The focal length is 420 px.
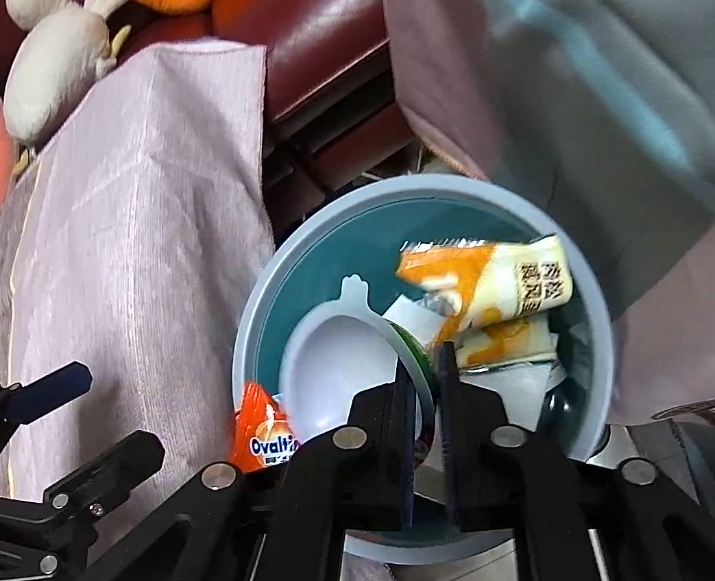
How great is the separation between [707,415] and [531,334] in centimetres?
12.6

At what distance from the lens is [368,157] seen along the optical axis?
0.665 m

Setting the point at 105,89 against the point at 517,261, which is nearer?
the point at 517,261

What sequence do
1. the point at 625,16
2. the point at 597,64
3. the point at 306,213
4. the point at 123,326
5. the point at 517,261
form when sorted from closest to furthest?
the point at 625,16
the point at 597,64
the point at 517,261
the point at 123,326
the point at 306,213

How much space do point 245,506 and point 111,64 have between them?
0.822 m

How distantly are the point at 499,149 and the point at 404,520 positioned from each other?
28.2 cm

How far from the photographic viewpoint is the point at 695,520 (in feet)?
0.152

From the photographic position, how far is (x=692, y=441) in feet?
0.720

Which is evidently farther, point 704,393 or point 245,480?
point 704,393

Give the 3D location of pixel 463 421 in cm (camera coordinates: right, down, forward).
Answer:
(2.3, 2.9, 8.9)

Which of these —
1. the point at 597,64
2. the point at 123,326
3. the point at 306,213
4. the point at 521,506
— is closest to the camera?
the point at 521,506

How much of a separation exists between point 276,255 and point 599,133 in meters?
0.217

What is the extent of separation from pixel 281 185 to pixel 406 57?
379mm

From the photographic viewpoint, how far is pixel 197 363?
261mm

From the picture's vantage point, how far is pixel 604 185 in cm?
15.7

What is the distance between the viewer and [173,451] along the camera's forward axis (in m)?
0.214

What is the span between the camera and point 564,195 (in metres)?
0.220

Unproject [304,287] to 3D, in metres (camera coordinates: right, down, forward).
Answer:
(-0.039, -0.002, 0.308)

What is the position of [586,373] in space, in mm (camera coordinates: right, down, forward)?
(120, 47, 198)

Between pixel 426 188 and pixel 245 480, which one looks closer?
pixel 245 480

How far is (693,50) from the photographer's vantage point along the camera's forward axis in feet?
0.231

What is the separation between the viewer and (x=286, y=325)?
1.003ft

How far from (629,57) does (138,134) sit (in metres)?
0.394
